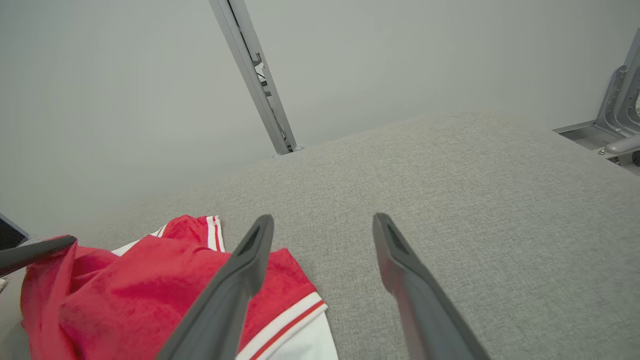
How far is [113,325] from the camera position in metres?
0.18

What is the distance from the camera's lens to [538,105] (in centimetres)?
70.3

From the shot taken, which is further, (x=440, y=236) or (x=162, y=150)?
(x=162, y=150)

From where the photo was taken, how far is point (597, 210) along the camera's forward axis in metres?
0.20

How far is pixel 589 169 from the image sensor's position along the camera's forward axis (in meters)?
0.23

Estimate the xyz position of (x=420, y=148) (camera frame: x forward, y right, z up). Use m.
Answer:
(0.341, 0.139, 0.070)

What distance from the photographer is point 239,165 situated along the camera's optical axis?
754 mm

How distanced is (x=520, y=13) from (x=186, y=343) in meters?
0.86

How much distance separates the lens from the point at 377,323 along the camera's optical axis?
17.9 cm

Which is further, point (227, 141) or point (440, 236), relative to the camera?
point (227, 141)

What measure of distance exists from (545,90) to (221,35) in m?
0.88

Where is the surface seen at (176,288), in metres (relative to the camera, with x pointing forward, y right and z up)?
(0.191, -0.113, -0.071)

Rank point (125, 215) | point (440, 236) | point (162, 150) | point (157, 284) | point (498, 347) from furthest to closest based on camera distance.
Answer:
point (162, 150) > point (125, 215) > point (440, 236) > point (157, 284) > point (498, 347)

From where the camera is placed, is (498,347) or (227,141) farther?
(227,141)

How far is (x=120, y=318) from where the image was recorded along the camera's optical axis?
18.1cm

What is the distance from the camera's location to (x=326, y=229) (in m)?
0.26

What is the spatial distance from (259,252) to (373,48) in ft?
2.19

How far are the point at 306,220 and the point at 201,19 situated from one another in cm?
55.6

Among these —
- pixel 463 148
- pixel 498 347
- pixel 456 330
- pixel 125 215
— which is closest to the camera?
pixel 456 330

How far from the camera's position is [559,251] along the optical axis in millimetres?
181

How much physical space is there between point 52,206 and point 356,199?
102.6cm

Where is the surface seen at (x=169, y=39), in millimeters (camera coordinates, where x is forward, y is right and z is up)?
(551, -345, 364)

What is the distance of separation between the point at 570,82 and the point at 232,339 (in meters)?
1.01
